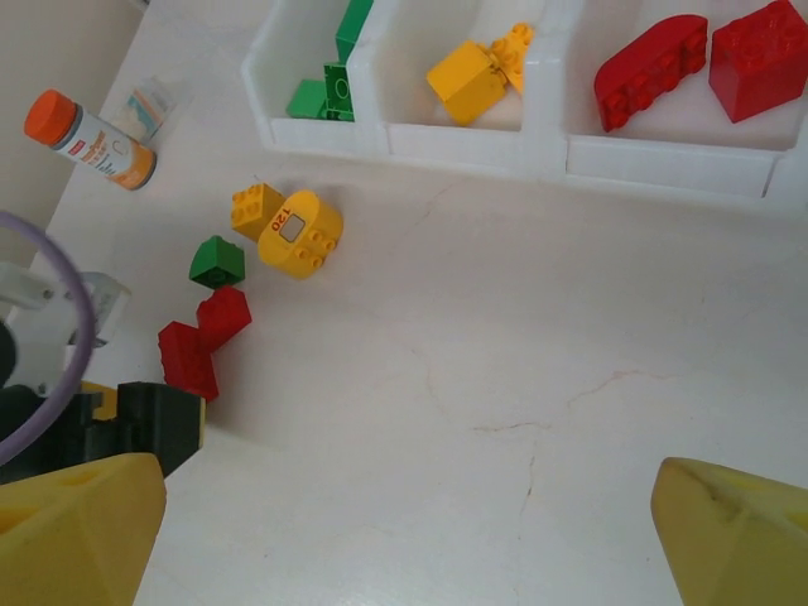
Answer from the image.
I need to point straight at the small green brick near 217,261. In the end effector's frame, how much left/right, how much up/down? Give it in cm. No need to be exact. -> 15 left; 7 down
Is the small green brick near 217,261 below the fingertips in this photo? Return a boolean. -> false
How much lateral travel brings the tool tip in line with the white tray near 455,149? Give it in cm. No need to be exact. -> 3 right
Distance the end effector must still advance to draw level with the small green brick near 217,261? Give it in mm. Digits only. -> 294
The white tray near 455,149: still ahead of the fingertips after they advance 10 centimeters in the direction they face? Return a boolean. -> true
